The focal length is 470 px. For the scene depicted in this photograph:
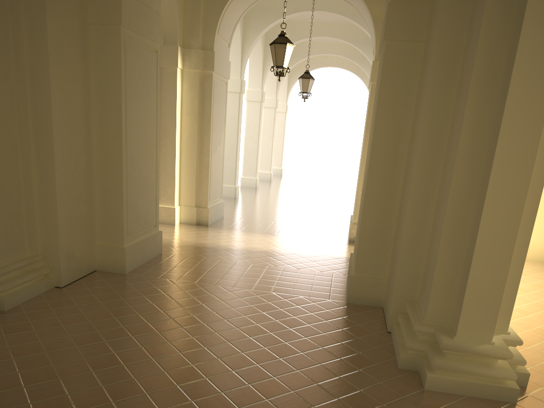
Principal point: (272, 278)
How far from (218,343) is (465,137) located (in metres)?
3.34

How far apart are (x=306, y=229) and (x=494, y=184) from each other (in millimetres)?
8022

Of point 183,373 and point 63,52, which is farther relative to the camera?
point 63,52

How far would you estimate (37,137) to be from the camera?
6.02 m

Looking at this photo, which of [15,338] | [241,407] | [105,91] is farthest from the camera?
[105,91]

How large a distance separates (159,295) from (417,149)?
390cm

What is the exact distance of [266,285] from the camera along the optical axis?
24.5 feet

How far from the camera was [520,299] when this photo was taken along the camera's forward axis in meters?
7.78

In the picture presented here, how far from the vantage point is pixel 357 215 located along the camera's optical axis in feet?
36.3

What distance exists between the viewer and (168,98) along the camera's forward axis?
10.6 metres

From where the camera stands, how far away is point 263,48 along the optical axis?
1866 centimetres

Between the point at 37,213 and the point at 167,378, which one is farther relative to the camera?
the point at 37,213

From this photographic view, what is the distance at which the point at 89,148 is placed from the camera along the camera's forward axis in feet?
22.4

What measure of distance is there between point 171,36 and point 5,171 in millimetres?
6134

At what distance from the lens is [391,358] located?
17.2 feet

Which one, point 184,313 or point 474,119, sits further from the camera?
point 184,313

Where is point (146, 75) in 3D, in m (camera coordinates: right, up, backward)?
(-1.99, 3.22, -7.37)

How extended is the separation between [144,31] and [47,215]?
320 centimetres

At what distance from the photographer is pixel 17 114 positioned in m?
5.76

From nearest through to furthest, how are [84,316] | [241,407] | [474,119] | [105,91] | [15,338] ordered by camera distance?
1. [241,407]
2. [474,119]
3. [15,338]
4. [84,316]
5. [105,91]

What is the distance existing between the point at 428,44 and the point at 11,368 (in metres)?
5.76

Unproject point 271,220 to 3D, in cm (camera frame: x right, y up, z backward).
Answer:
(-1, 164, -1313)

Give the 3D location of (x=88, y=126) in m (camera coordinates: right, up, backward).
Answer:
(-2.66, 2.20, -6.74)
